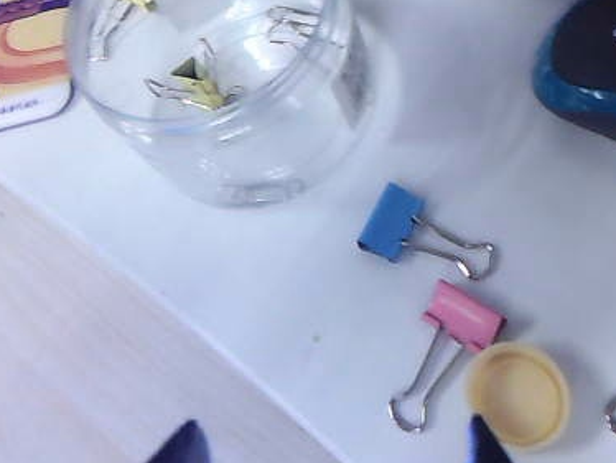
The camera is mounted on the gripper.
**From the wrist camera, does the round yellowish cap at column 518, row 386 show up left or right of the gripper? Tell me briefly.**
Right, that's it.

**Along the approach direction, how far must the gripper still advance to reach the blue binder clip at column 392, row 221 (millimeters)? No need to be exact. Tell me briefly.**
I'd say 156 millimetres.

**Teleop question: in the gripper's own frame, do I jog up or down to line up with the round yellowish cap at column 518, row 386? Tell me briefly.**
Shift down.

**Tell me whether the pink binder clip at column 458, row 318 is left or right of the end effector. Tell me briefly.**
Right for the pink binder clip at column 458, row 318.

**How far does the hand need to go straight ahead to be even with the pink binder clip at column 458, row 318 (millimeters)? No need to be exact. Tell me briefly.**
123 millimetres in the pointing direction.

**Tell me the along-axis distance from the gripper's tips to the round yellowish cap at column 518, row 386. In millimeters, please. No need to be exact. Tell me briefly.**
Around 104 millimetres to go.

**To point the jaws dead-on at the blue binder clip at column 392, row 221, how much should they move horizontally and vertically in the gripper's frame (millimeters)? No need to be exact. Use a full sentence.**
It's 1 millimetre to the left and 89 millimetres down in the gripper's frame.

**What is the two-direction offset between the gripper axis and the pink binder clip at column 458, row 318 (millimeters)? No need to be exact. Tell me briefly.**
The gripper should go 22 millimetres right and 104 millimetres down.

